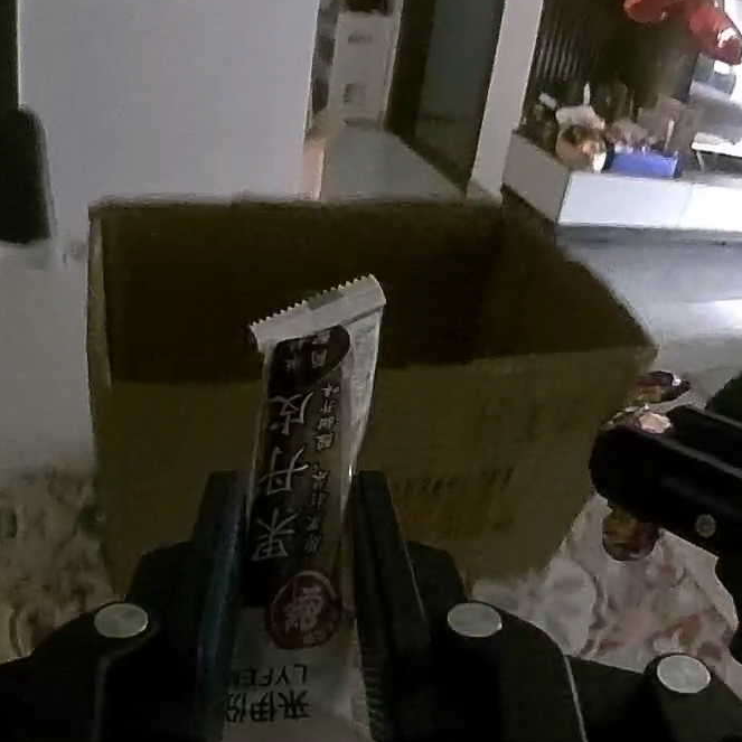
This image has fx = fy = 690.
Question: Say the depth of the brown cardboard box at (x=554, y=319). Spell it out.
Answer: Fourteen inches

